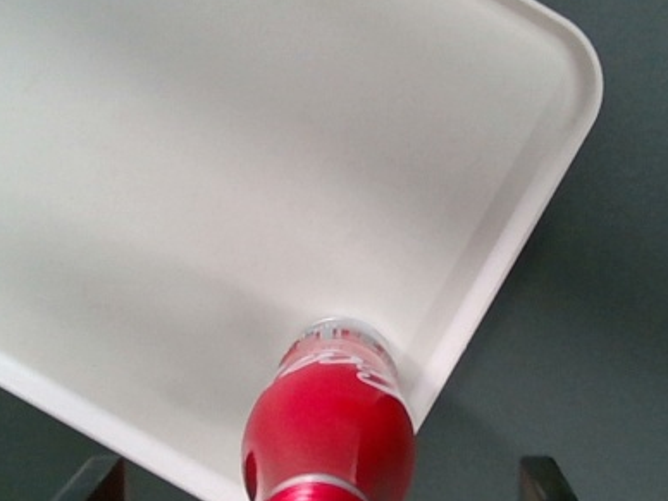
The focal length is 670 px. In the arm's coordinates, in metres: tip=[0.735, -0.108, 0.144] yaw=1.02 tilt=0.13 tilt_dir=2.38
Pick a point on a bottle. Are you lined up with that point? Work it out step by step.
Bottle: pixel (329, 432)
Spot straight below the gripper: (315, 468)
Gap right in the image ≈ 0.002 m
Gap up in the image ≈ 0.004 m
Image right, in the arm's axes = (cos(yaw), sin(yaw)) = (cos(1.02), sin(1.02)) = (0.523, 0.852)
Image up, in the arm's axes = (-sin(yaw), cos(yaw)) = (-0.852, 0.523)
Move = gap right · image right + gap up · image up = 0.002 · (0.523, 0.852) + 0.004 · (-0.852, 0.523) = (-0.002, 0.004) m
Goal = tip + move = (0.735, -0.108) + (-0.002, 0.004) = (0.733, -0.104) m
Length of the move = √((-0.002)² + 0.004²) = 0.004 m
Lined up (within 0.02 m)? 0.004 < 0.02, so yes
